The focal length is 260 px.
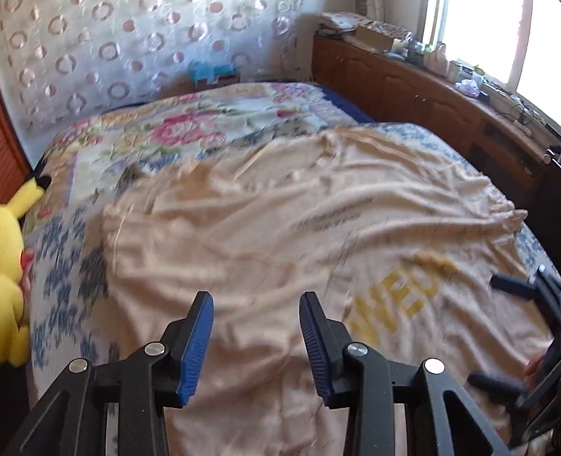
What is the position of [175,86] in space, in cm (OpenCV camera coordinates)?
(-73.8, -104.4, 163.1)

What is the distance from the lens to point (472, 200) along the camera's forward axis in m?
0.324

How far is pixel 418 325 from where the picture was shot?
0.195 metres

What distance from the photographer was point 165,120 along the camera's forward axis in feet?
3.189

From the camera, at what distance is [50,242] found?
21.2cm

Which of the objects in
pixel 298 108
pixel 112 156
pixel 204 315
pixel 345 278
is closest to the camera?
pixel 204 315

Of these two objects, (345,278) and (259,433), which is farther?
(345,278)

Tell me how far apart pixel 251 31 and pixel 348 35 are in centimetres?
71.7

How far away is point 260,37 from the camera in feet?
5.320

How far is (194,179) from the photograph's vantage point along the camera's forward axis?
266mm

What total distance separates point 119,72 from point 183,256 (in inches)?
73.33

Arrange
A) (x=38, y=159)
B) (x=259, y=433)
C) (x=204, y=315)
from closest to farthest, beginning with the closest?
(x=204, y=315)
(x=259, y=433)
(x=38, y=159)

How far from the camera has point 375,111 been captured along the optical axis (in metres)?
1.609

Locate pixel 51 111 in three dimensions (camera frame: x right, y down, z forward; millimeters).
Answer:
(-1588, -857, 1204)

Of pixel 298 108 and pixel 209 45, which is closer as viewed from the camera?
pixel 298 108

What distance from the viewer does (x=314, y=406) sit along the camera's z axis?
149 mm

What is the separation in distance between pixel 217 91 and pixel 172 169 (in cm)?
108.6

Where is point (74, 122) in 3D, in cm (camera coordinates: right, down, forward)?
(-146.5, -79.2, 137.3)

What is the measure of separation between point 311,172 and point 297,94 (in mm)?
1122

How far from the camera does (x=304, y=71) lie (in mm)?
1984

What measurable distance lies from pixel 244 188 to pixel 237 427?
0.733 ft

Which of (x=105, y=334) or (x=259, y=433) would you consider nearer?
(x=259, y=433)

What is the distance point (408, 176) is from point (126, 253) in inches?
13.76
